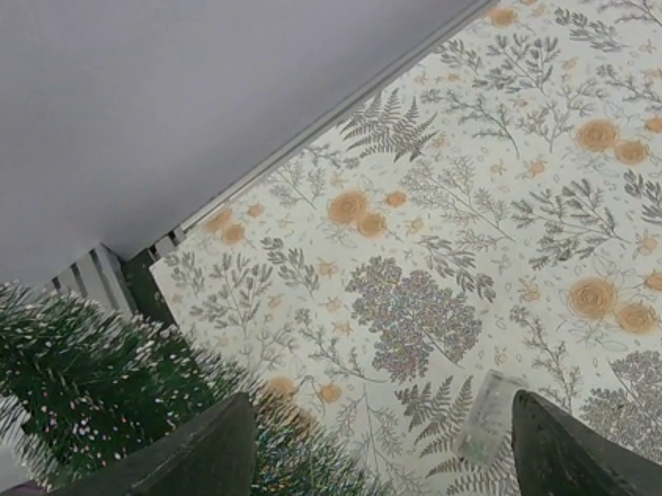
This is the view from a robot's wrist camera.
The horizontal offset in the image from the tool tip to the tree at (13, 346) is 13.2 centimetres to the left.
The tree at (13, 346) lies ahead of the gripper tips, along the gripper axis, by 5.5 centimetres.
